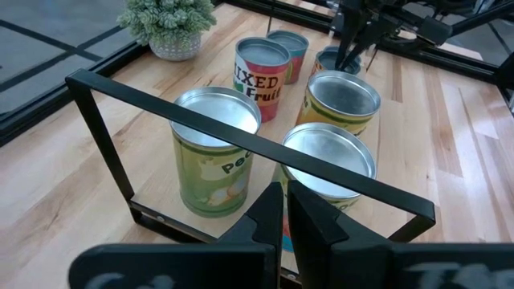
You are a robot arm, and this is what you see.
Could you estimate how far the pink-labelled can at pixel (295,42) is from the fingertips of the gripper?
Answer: 0.336 m
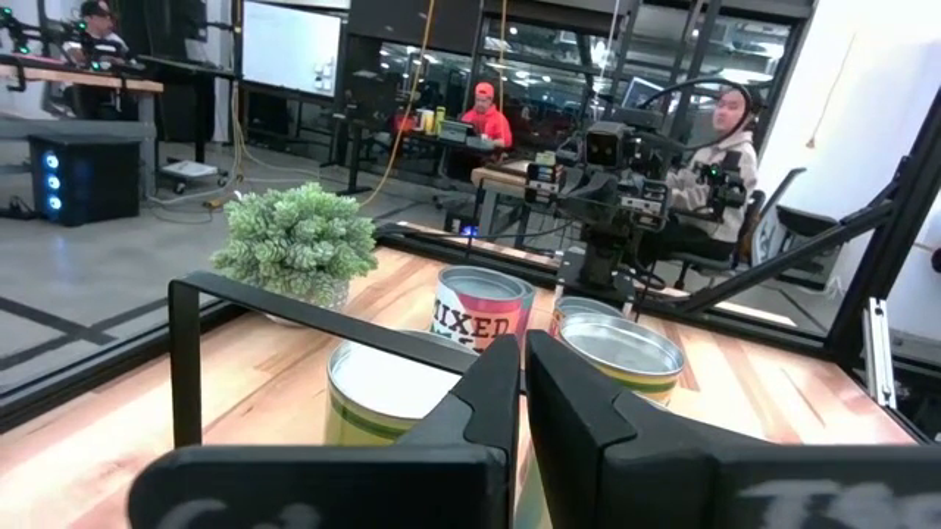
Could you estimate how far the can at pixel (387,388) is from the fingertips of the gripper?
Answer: 0.088 m
